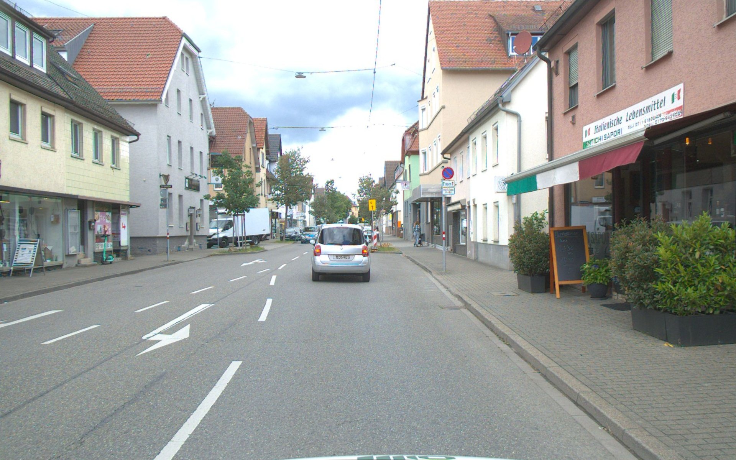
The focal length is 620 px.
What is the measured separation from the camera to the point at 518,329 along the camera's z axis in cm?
880

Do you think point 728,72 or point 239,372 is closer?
point 239,372

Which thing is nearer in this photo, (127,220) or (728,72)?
(728,72)

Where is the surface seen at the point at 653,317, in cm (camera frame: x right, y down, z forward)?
(359, 113, 798)

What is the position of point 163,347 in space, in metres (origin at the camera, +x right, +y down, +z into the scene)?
(-2.66, 1.45, 7.81)

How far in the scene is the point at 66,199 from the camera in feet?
74.7

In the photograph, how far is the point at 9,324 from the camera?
10524mm

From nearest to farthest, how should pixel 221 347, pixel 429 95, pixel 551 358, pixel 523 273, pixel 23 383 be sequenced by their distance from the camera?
1. pixel 23 383
2. pixel 551 358
3. pixel 221 347
4. pixel 523 273
5. pixel 429 95

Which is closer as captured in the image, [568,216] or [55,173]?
[568,216]

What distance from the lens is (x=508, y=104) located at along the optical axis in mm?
19653

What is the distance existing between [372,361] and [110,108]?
26.4 m

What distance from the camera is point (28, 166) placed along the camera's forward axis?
66.0 ft

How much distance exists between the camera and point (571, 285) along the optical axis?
1412 centimetres

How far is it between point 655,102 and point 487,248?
13554 mm

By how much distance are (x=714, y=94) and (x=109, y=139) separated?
25.0 metres

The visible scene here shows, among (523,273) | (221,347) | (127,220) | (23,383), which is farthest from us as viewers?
(127,220)

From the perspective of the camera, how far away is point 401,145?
6487cm

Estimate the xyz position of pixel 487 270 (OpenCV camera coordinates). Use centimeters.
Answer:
(362, 135, 1983)

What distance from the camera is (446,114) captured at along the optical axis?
35779mm

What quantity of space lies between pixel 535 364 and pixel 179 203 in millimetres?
33534

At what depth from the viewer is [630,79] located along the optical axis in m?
10.9

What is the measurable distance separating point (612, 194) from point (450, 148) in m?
16.9

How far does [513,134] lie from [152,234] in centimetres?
2180
